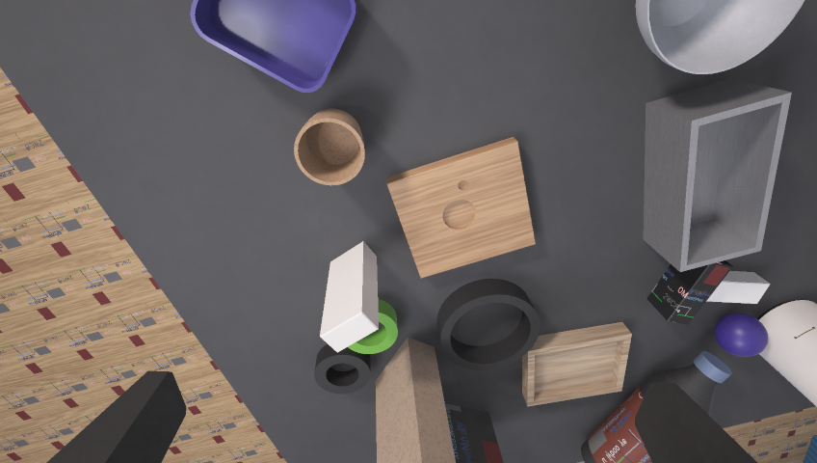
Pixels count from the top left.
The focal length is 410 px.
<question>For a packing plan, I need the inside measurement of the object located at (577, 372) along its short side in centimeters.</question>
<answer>Approx. 7.1 centimeters</answer>
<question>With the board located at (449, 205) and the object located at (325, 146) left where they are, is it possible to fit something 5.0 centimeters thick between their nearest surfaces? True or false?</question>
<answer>False</answer>
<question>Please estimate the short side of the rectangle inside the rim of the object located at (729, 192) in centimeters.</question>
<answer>Approx. 5.4 centimeters</answer>
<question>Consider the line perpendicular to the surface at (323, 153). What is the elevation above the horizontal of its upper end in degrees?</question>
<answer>Approx. 90 deg</answer>
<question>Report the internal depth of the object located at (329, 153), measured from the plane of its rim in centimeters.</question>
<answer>Approx. 2.9 centimeters</answer>
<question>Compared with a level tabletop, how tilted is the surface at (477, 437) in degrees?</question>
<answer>Approx. 90 deg</answer>
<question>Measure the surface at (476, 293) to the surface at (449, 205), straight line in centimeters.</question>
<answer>Approx. 8.8 centimeters</answer>
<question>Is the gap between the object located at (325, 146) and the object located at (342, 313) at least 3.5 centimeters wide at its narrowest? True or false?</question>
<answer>True</answer>
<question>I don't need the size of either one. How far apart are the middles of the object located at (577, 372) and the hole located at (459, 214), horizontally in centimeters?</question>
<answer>Approx. 23.0 centimeters</answer>
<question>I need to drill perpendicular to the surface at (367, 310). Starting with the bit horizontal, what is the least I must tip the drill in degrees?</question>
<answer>Approx. 1 deg</answer>
